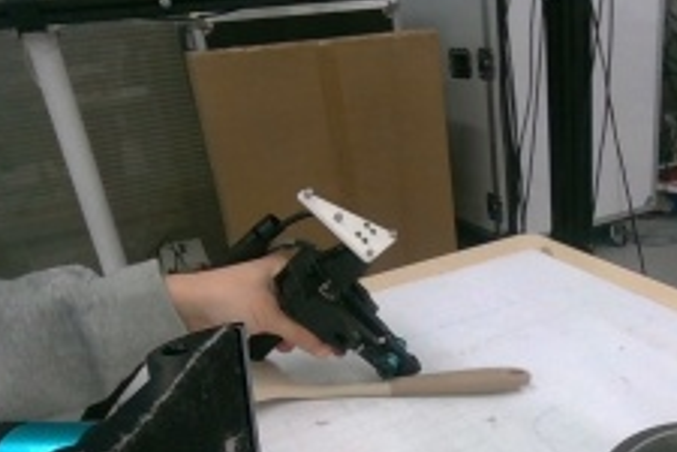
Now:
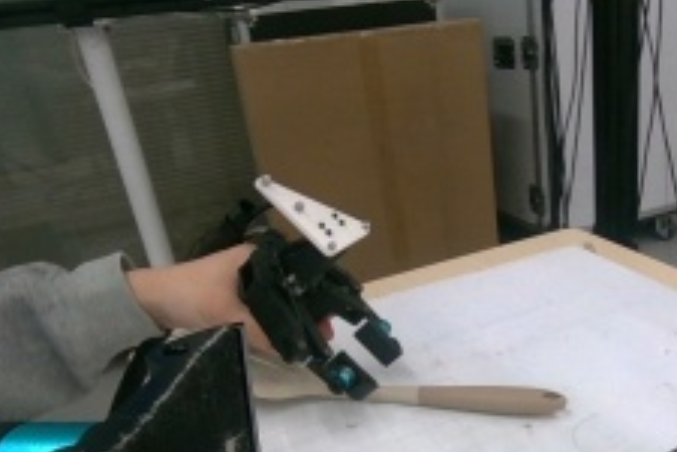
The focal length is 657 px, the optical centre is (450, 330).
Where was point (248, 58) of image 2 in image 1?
[203, 65]
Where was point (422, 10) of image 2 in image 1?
[379, 20]
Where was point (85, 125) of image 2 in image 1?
[33, 131]
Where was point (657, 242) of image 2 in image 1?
[611, 248]
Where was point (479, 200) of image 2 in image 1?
[438, 207]
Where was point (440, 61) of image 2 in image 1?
[398, 71]
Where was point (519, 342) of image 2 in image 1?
[481, 341]
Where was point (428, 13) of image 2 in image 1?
[385, 23]
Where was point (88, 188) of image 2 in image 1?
[37, 196]
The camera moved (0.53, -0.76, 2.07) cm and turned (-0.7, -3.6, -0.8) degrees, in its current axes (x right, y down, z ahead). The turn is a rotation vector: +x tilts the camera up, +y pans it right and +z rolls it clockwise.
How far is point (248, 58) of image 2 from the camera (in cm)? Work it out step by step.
In image 1: (203, 65)
Lens distortion: small
Without the rotation = (203, 65) rotated by (0.7, 3.6, 0.8) degrees = (252, 58)
Parallax in x = 252 - 248 = 4 px, too small to triangulate
Depth by eye ≈ 183.7 cm
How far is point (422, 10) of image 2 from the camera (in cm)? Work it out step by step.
In image 1: (379, 20)
Lens distortion: small
Without the rotation = (379, 20) rotated by (0.7, 3.6, 0.8) degrees = (425, 11)
Parallax in x = 425 - 422 = 3 px, too small to triangulate
Depth by eye ≈ 221.2 cm
